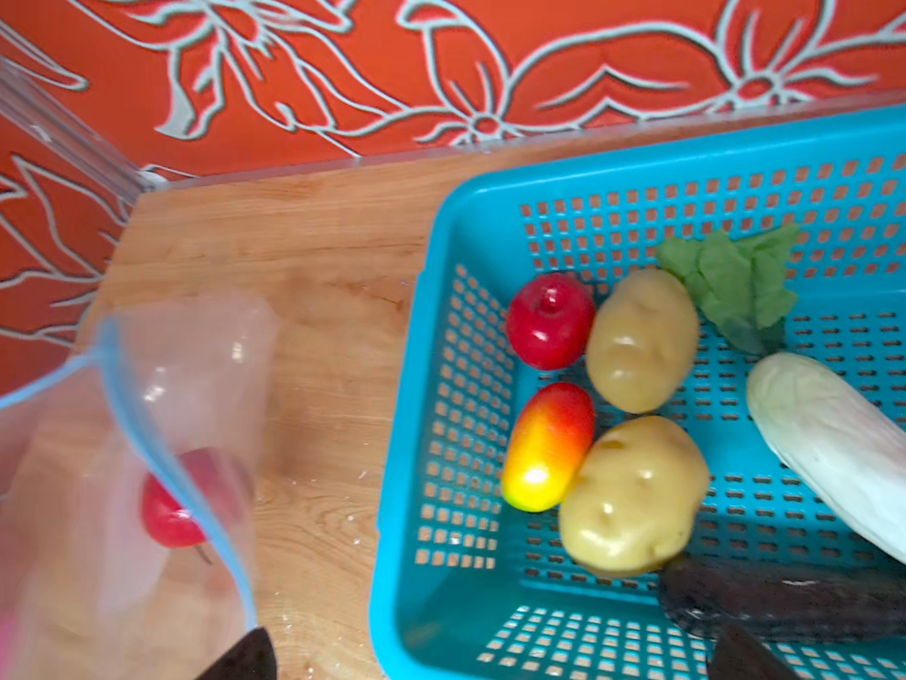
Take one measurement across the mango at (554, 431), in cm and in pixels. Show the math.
Physical size ≈ 8.0 cm
Endpoints: (517, 507), (577, 386)
Apparent size = √((577 - 517)² + (507 - 386)²) = 135 px
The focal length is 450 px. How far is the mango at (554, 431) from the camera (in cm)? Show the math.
Depth = focal length · physical size / apparent size = 450 · 8.0 / 135 = 26.7 cm
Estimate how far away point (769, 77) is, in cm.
35.8
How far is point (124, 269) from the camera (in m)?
0.548
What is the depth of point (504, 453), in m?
0.315
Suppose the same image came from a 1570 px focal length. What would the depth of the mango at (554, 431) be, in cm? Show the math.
Depth = focal length · physical size / apparent size = 1570 · 8.0 / 135 = 93.0 cm
